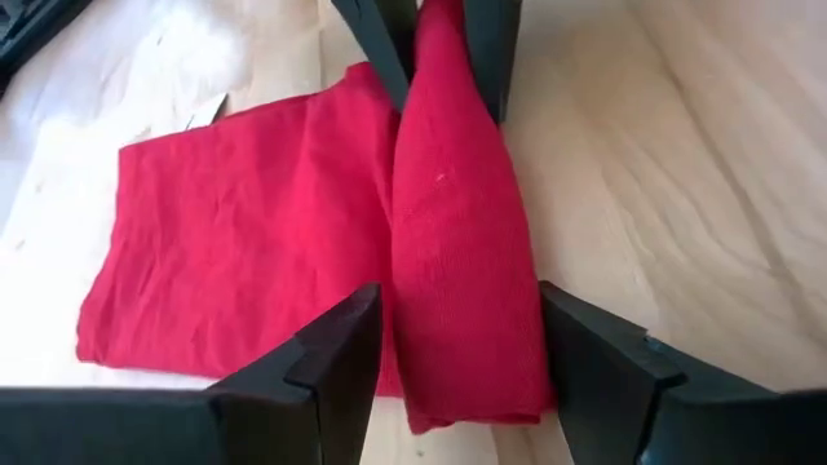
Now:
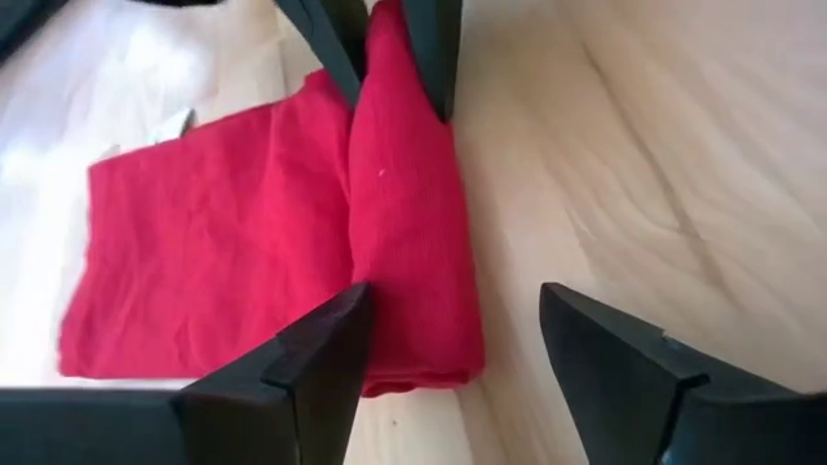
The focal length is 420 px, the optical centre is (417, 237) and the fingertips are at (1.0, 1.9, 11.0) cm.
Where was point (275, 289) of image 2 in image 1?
[301, 291]
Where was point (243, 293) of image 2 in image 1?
[265, 292]
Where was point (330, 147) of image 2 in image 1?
[368, 147]
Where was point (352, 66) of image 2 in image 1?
[398, 60]
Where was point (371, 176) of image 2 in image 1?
[419, 181]
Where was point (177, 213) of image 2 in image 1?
[203, 203]
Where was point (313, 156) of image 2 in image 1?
[349, 155]
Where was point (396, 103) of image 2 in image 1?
[449, 104]
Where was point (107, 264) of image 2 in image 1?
[130, 248]
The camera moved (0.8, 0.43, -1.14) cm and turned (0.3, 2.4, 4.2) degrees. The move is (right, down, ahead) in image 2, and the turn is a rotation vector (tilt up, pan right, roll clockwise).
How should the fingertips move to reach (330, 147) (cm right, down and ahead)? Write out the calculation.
In image 1: (368, 147)
Lens distortion: small
Without the rotation = (368, 147) rotated by (-0.3, -2.4, -4.2) degrees = (344, 153)
Shift in x = 344 - 330 = 14 px
Pixels from centre = 344 - 417 = -73 px
Depth = (focal length * move right - pixels from centre * move ahead) / shift = (420 * 0.8 - (-73) * (-1.14)) / 14 = (336 - 83.22) / 14 = 252.78 / 14 = 18.1 cm
Right of the camera = (x - centre x) * depth / focal length = (330 - 417) * 18.1 / 420 = -3.7 cm
Down from the camera = (y - centre y) * depth / focal length = (147 - 237) * 18.1 / 420 = -3.9 cm
Offset = (right, down, depth) - fingertips = (-3.7, -3.9, 18.1) - (1.0, 1.9, 11.0) = (-4.7, -5.8, 7.1) cm
Between the fingers? no
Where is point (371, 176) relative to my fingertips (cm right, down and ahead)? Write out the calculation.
In image 1: (419, 181)
Lens distortion: small
Without the rotation = (419, 181) rotated by (-0.3, -2.4, -4.2) degrees = (397, 184)
Shift in x = 397 - 371 = 26 px
Pixels from centre = 397 - 417 = -20 px
Depth = (focal length * move right - pixels from centre * move ahead) / shift = (420 * 0.8 - (-20) * (-1.14)) / 26 = (336 - 22.8) / 26 = 313.2 / 26 = 12.0 cm
Right of the camera = (x - centre x) * depth / focal length = (371 - 417) * 12.0 / 420 = -1.3 cm
Down from the camera = (y - centre y) * depth / focal length = (176 - 237) * 12.0 / 420 = -1.7 cm
Offset = (right, down, depth) - fingertips = (-1.3, -1.7, 12.0) - (1.0, 1.9, 11.0) = (-2.3, -3.6, 1.0) cm
Between the fingers? no
